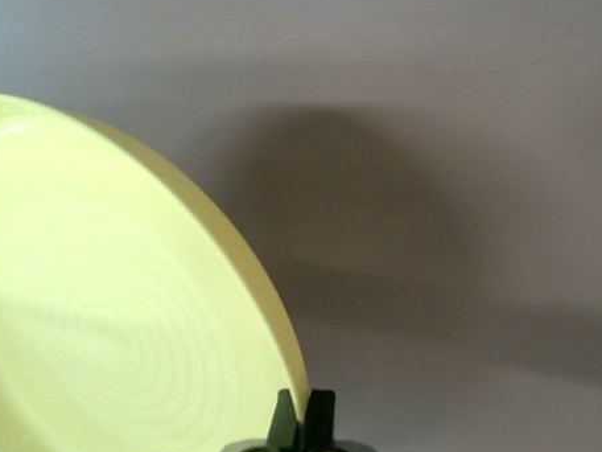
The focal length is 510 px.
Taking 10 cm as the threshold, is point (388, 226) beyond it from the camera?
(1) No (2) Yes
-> (2)
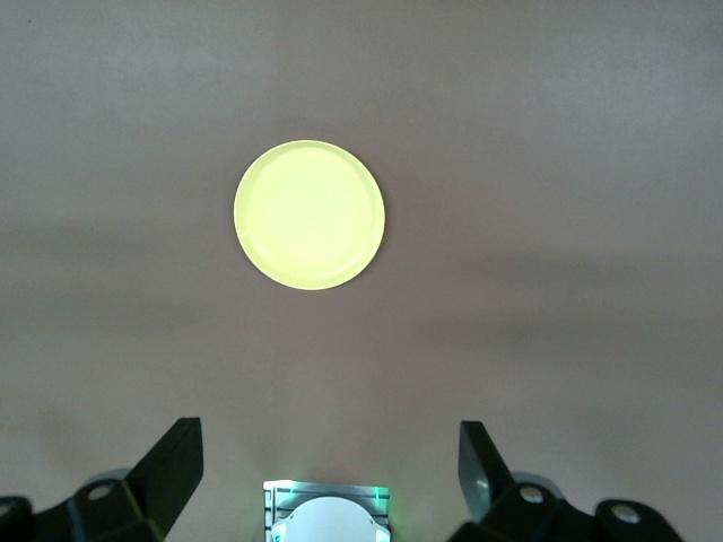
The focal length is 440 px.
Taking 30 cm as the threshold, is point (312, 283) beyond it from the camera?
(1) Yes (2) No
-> (1)
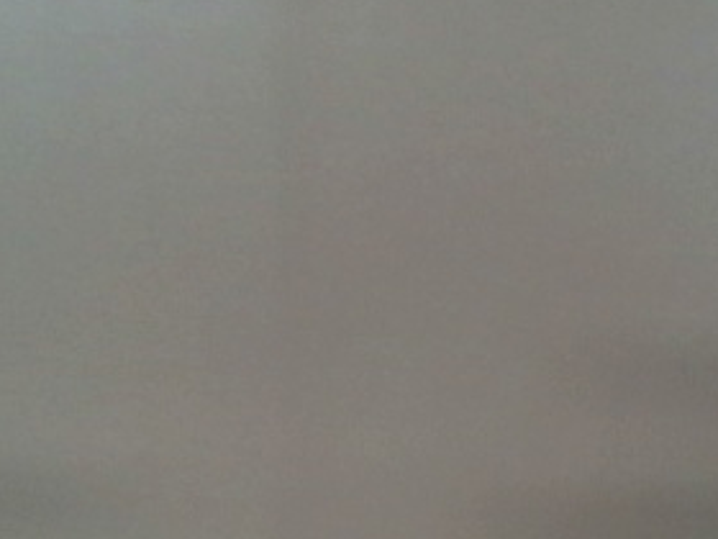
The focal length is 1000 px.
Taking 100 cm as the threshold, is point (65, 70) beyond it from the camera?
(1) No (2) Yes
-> (1)
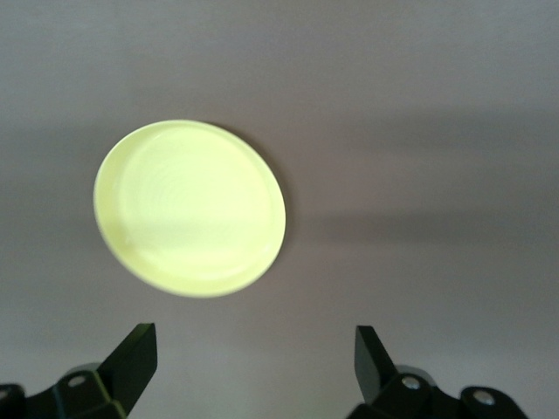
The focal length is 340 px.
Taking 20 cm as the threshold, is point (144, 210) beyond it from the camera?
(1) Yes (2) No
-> (1)
